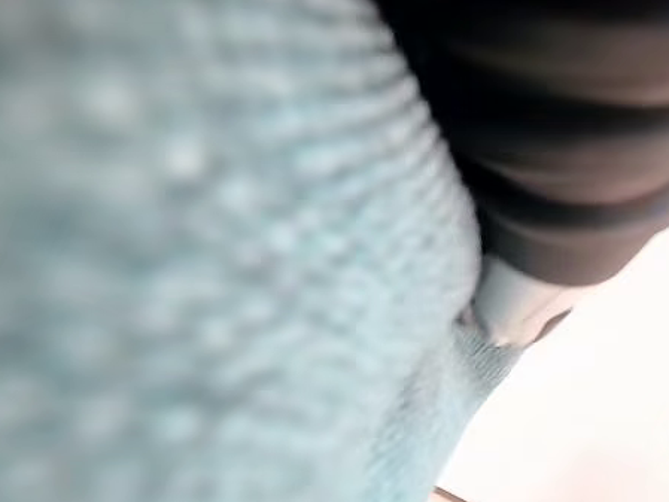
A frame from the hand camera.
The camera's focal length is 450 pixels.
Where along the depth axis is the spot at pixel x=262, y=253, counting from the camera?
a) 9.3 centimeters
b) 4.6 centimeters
b) 4.6 centimeters
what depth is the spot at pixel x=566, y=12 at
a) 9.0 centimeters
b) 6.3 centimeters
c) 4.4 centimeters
c) 4.4 centimeters
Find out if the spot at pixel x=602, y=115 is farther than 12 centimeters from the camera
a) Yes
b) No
b) No
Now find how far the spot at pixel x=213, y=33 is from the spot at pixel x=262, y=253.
2.0 centimeters
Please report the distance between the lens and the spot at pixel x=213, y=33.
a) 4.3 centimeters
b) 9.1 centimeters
a) 4.3 centimeters
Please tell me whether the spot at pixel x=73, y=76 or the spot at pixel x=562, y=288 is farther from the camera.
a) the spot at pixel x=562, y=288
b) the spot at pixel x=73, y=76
a) the spot at pixel x=562, y=288
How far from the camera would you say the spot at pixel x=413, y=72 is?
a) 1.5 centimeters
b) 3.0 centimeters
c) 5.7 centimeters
c) 5.7 centimeters
